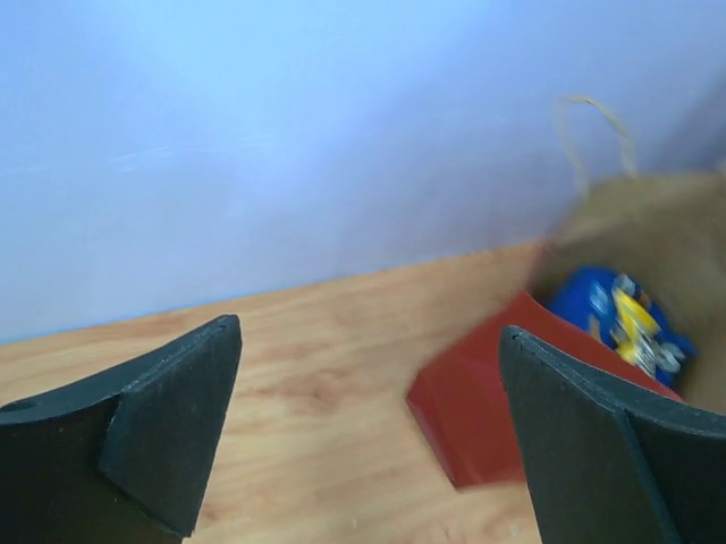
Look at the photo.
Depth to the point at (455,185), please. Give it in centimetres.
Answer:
54.1 cm
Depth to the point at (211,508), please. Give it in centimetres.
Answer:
43.1 cm
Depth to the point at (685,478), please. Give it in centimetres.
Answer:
6.0 cm
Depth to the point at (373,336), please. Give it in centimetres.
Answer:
56.9 cm
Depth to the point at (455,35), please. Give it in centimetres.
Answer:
38.1 cm
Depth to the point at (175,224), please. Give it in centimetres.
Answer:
44.7 cm
